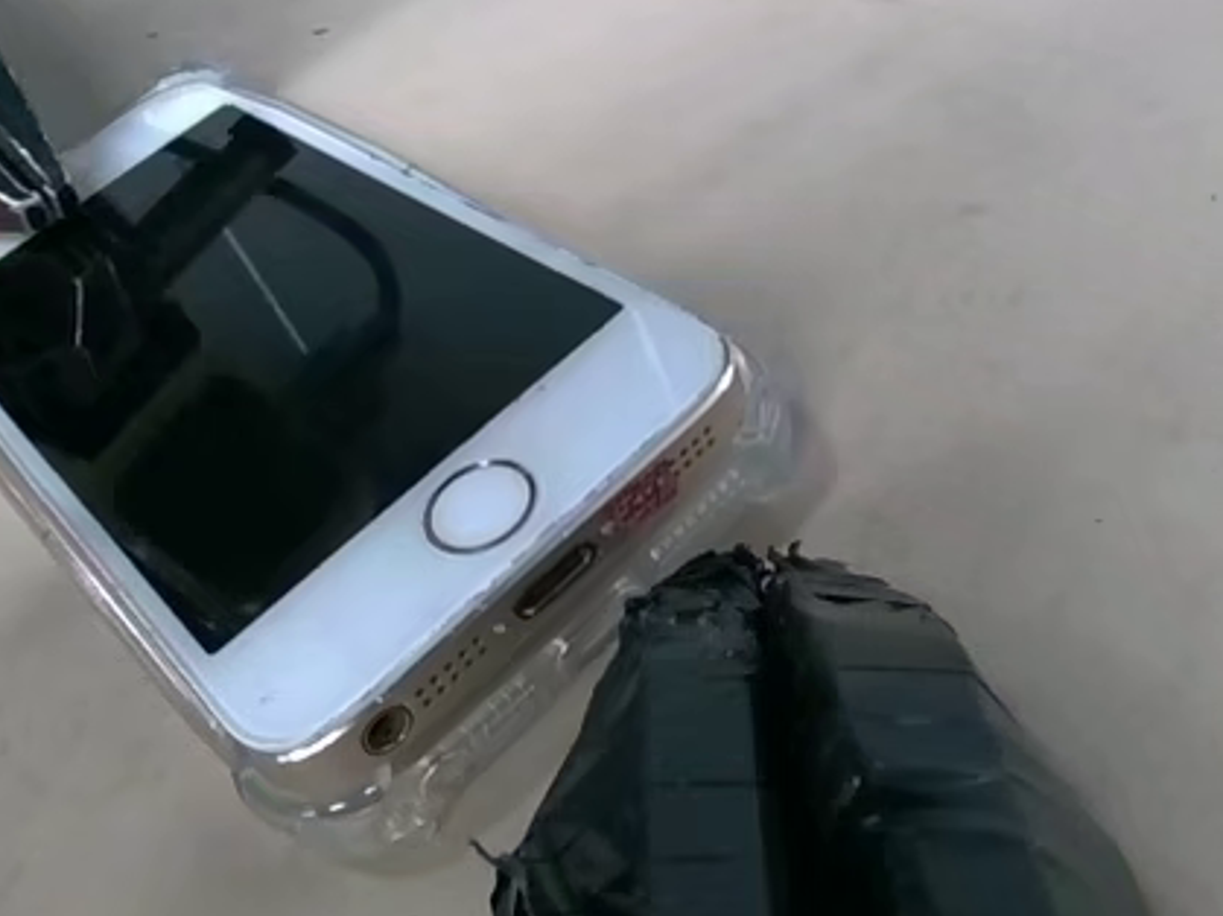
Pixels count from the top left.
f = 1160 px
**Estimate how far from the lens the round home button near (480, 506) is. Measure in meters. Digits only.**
0.106

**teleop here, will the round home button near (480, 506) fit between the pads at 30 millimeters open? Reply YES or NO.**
YES.

